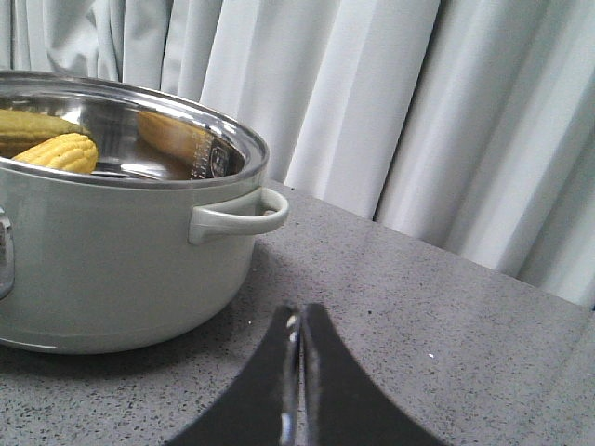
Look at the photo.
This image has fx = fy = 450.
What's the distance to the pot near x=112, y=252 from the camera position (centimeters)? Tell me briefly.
Close to 25.3 cm.

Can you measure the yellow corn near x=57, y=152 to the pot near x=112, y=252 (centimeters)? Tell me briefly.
Somewhere around 14.5 cm.

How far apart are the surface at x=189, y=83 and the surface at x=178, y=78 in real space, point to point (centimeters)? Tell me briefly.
Around 4.9 cm, point to point.

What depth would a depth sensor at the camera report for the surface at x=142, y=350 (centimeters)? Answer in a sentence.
It's roughly 32.2 cm from the lens.

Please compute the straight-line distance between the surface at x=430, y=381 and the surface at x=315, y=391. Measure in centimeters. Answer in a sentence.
My estimate is 33.1 cm.

